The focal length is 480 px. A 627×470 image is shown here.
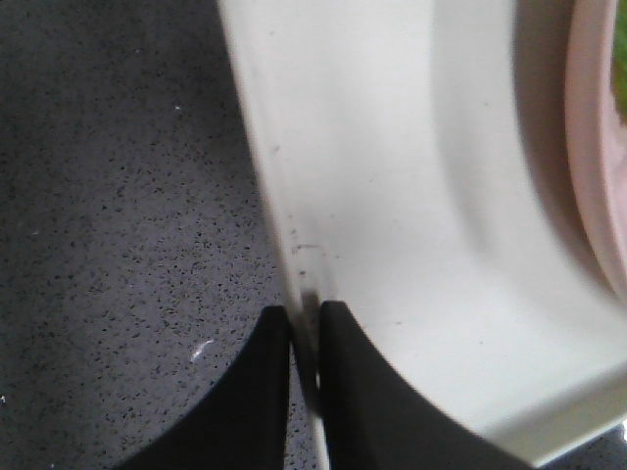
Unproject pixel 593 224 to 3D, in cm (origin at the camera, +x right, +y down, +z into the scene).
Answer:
(8.6, 0.3, 14.6)

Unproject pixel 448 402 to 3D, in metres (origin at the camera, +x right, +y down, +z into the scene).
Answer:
(0.043, 0.056, 0.145)

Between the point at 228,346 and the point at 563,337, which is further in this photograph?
the point at 228,346

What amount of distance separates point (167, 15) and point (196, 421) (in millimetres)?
275

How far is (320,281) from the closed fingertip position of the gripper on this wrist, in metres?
0.016

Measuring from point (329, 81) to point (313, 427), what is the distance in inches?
3.29

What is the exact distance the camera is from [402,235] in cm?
13.5

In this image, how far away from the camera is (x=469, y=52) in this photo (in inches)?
5.37

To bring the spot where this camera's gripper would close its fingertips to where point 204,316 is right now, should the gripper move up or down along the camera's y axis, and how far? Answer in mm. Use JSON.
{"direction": "down", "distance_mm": 29}

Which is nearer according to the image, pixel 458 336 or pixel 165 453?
pixel 165 453

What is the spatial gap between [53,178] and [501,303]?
0.785ft

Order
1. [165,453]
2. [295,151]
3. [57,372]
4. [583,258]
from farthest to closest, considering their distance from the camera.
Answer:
[57,372], [583,258], [295,151], [165,453]

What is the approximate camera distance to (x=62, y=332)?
10.44 inches

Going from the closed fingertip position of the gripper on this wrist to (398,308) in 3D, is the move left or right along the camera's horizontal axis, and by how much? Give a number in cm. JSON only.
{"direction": "right", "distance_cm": 2.6}

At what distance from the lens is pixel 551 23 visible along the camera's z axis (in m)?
0.145

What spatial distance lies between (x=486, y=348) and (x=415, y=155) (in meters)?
0.063

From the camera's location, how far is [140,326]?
0.897ft

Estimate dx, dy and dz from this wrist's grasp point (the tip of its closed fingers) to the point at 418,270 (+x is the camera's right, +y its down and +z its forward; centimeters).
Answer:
(3.2, -1.4, 1.7)

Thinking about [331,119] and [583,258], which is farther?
[583,258]

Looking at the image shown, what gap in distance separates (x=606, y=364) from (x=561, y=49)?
0.104 m

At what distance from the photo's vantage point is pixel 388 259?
0.134 metres

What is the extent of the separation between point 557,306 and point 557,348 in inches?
0.53

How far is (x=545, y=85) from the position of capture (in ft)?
0.480

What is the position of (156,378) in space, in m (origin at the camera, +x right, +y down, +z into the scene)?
(-0.083, 0.091, 0.273)

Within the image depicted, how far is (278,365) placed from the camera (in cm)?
8.6

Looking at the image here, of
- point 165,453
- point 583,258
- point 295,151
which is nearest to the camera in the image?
point 165,453

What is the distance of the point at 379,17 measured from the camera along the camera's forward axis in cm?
12.8
